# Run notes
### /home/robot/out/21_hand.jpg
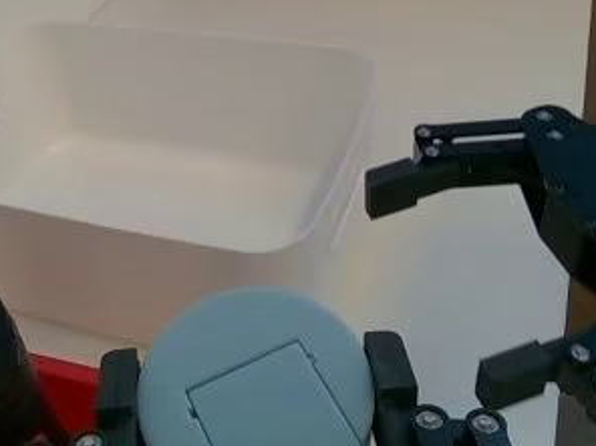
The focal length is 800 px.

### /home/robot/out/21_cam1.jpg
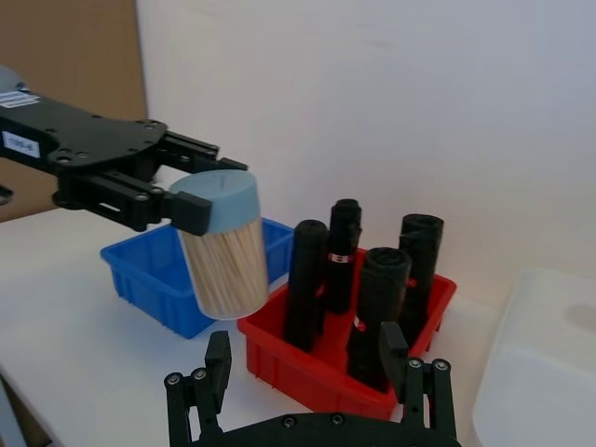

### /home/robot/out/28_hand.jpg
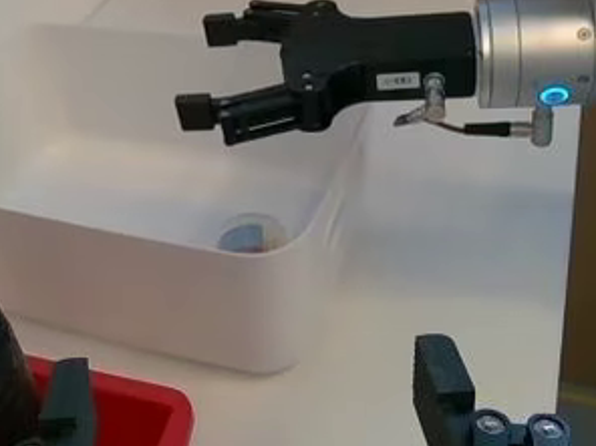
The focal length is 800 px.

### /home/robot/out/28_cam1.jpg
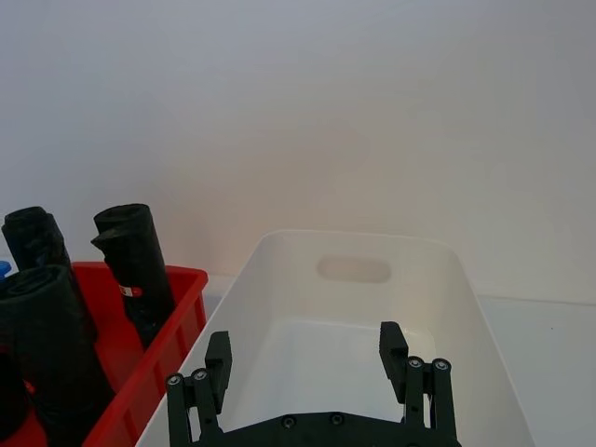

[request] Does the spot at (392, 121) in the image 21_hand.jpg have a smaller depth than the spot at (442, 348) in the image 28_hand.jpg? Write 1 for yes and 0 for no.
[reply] 0
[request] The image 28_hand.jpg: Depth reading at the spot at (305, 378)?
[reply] 48.1 centimeters
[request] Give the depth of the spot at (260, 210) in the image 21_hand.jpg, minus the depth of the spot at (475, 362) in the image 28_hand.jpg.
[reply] 10.2 centimeters
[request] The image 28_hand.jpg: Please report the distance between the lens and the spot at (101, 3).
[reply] 83.6 centimeters
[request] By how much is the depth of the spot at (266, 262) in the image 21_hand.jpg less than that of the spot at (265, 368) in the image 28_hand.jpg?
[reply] 6.9 centimeters
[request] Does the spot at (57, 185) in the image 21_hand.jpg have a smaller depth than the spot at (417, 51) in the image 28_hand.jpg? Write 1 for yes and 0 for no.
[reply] 0
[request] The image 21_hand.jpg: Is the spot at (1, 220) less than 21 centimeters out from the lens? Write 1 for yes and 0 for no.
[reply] 0
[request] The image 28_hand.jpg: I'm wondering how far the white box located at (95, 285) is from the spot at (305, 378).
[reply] 13.3 centimeters
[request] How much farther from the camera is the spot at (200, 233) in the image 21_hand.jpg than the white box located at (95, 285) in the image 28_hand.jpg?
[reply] 11.7 centimeters
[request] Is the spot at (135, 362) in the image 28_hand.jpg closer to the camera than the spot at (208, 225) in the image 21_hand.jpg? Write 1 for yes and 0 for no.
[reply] 1
